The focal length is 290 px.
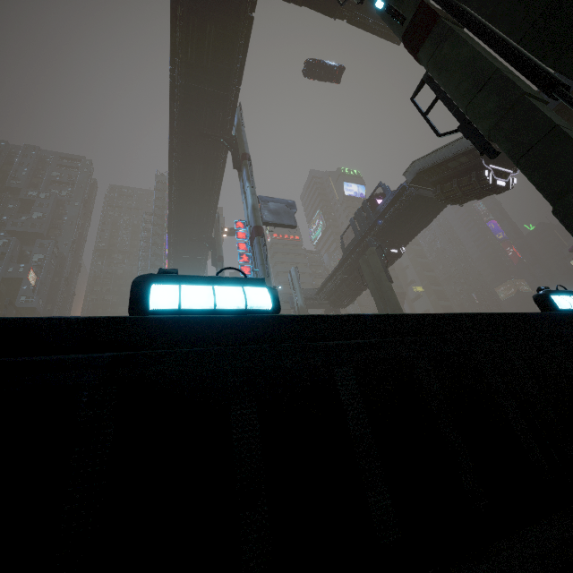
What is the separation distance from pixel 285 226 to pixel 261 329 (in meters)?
23.5

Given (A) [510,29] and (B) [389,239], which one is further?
(B) [389,239]

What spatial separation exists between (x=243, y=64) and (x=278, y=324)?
96.6 feet

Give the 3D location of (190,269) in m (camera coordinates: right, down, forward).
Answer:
(-15.67, -2.70, 46.66)

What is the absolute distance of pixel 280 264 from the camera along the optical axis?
71.7m

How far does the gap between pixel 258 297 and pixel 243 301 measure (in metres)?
0.16

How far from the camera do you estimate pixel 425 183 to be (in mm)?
23875

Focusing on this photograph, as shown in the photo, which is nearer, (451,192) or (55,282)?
(451,192)

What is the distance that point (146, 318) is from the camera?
2.33 meters

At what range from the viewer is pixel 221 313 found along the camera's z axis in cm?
258

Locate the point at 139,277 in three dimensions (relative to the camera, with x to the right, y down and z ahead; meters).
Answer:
(-1.28, -0.08, 2.50)

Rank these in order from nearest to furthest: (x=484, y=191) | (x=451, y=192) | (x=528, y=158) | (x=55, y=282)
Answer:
1. (x=528, y=158)
2. (x=484, y=191)
3. (x=451, y=192)
4. (x=55, y=282)

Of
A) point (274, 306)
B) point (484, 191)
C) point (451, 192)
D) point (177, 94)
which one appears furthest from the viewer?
point (177, 94)

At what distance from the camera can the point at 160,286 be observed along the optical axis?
2.50 m

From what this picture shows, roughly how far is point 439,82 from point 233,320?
8059mm

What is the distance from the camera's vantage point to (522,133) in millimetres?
5184

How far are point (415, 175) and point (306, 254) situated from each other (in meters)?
54.6

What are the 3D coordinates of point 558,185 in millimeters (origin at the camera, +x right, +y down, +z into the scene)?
(4438, -1645, 4680)

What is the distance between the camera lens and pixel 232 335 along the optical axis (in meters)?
2.50

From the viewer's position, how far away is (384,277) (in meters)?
23.8

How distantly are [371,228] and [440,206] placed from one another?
615 cm

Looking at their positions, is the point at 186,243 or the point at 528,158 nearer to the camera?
the point at 528,158

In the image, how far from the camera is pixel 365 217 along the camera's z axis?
3181 centimetres
